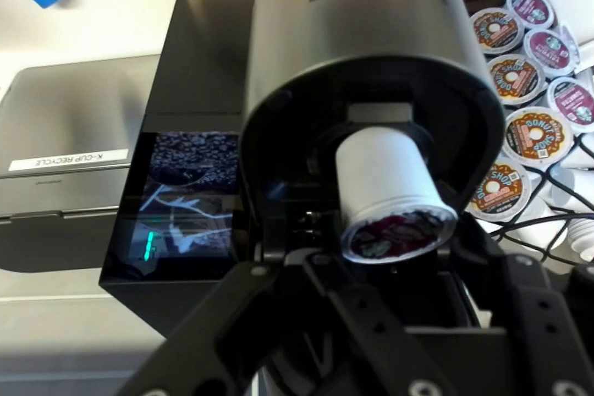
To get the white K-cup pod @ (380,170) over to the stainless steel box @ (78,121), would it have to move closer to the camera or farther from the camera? Farther
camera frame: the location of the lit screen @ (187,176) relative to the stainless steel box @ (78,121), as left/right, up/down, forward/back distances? Right 17.2 cm; down 6.8 cm; back 16.8 cm
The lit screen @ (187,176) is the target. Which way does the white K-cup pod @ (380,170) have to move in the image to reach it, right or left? Left
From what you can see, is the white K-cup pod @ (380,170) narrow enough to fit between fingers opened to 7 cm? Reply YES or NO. YES
